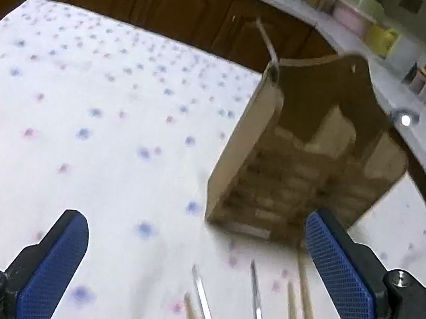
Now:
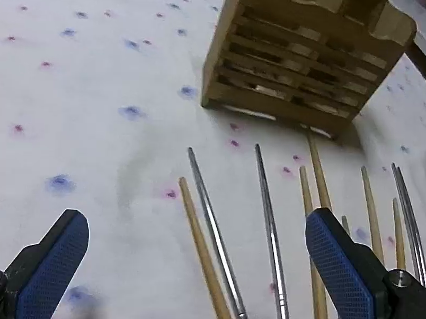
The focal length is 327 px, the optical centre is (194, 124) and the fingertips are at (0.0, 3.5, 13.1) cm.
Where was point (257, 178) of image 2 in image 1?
[251, 293]
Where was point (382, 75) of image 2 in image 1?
[371, 202]
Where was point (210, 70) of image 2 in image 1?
[217, 194]
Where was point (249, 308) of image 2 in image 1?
out of view
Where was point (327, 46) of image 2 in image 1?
[326, 182]
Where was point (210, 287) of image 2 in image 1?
out of view
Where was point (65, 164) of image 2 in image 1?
[84, 276]
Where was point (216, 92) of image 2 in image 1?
[220, 214]
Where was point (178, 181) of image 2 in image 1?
[184, 296]
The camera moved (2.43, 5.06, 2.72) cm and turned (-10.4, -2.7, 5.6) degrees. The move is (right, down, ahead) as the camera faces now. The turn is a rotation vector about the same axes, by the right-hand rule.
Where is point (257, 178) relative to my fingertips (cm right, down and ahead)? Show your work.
In image 1: (251, 293)
Lens distortion: too large to triangulate
Estimated depth: about 23.7 cm
Right of the camera: about 4.7 cm
Down from the camera: about 4.0 cm
From the fingertips = (right, down, depth) - fingertips = (4.7, 4.0, 23.7) - (0.0, 3.5, 13.1) = (4.7, 0.5, 10.6) cm
Is that point where the fingertips would close? no
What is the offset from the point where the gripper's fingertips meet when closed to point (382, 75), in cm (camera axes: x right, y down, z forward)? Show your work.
In image 1: (371, 202)
Lens distortion: too large to triangulate
Estimated depth: about 24.1 cm
Right of the camera: about 15.8 cm
Down from the camera: about -4.1 cm
From the fingertips = (right, down, depth) - fingertips = (15.8, -4.1, 24.1) - (0.0, 3.5, 13.1) = (15.8, -7.6, 11.0) cm
Is that point where the fingertips would close? no
